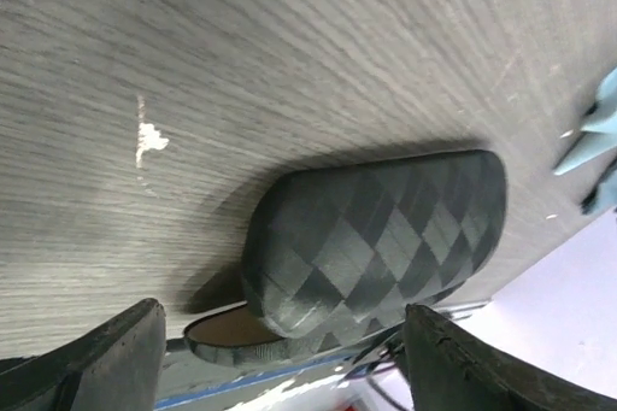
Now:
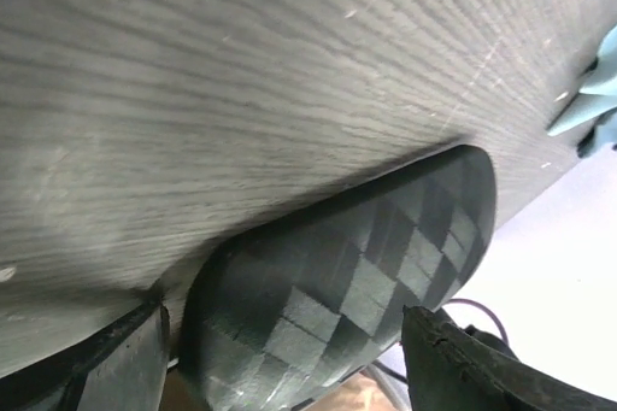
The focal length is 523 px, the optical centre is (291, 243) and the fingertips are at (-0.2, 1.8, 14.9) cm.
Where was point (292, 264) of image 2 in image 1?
[341, 197]
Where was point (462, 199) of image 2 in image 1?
[479, 189]
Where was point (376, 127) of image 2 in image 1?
[419, 107]
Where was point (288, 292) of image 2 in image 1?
[336, 218]
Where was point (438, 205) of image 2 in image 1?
[459, 187]
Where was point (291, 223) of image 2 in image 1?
[346, 173]
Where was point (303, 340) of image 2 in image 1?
[342, 264]
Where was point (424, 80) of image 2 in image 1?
[459, 72]
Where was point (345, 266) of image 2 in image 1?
[383, 210]
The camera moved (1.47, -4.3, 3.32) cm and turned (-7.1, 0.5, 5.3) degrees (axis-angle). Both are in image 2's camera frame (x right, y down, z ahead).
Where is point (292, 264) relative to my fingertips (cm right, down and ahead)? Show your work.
Match in image 1: (341, 197)
Lens distortion: small
With the camera's turn undone = (341, 197) rotated by (7.1, -0.5, -5.3) degrees = (330, 126)
Shift in y = 126 − 264 = -138 px
Pixels from centre = 126 − 243 = -117 px
Depth = (focal length × move down − pixels from centre × move ahead) ÷ shift = (523 × (-4.3) − (-117) × 3.32) ÷ (-138) = (-2248.9 − (-388.44)) ÷ (-138) = -1860.46 ÷ (-138) = 13.5 cm
Right of the camera = (x − centre x) × depth ÷ focal length = (292 − 291) × 13.5 ÷ 523 = 0.0 cm
Down from the camera = (y − centre y) × depth ÷ focal length = (264 − 243) × 13.5 ÷ 523 = 0.5 cm
From the fingertips = (right, down, depth) − fingertips = (0.0, 0.5, 13.5) − (-0.2, 1.8, 14.9) = (0.2, -1.3, -1.4) cm
Between the fingers? no
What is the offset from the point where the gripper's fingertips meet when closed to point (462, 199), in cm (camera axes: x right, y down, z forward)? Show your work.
Match in image 1: (479, 189)
Lens distortion: small
With the camera's turn undone = (479, 189) rotated by (7.1, -0.5, -5.3) degrees = (469, 105)
Shift in y = 105 − 199 = -94 px
Pixels from centre = 105 − 243 = -138 px
Depth = (focal length × move down − pixels from centre × move ahead) ÷ shift = (523 × (-4.3) − (-138) × 3.32) ÷ (-94) = (-2248.9 − (-458.16)) ÷ (-94) = -1790.74 ÷ (-94) = 19.1 cm
Right of the camera = (x − centre x) × depth ÷ focal length = (462 − 291) × 19.1 ÷ 523 = 6.2 cm
Down from the camera = (y − centre y) × depth ÷ focal length = (199 − 243) × 19.1 ÷ 523 = -1.6 cm
From the fingertips = (right, down, depth) − fingertips = (6.2, -1.6, 19.1) − (-0.2, 1.8, 14.9) = (6.4, -3.4, 4.2) cm
Between the fingers? no
